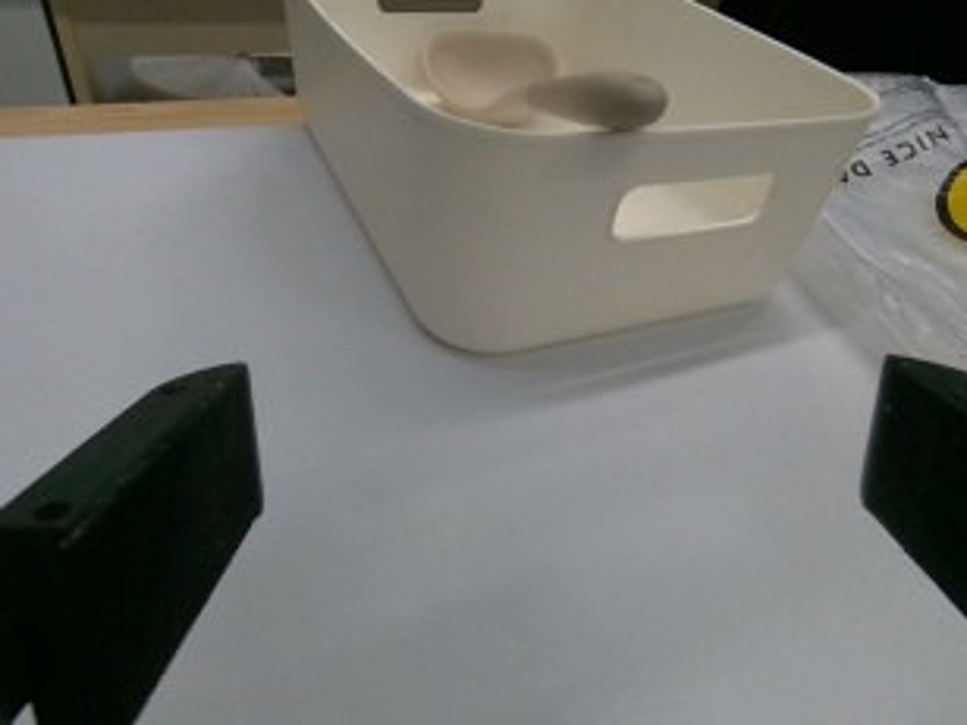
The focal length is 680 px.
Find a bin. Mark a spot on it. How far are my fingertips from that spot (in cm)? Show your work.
Where the fingertips would meet: at (552, 387), depth ≈ 11.2 cm
Bin: at (563, 240), depth ≈ 22.6 cm
Ahead = object depth − fingertip depth = 22.6 − 11.2 = 11.4 cm
Right of the fingertips ≈ 1.5 cm
Down from the fingertips ≈ -4.2 cm
Total distance = √(ahead² + right² + down²) = √(11.4² + 1.5² + (-4.2)²) = 12.2 cm
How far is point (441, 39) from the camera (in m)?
0.42
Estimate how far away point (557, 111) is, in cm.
22.1
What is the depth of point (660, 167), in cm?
22.1
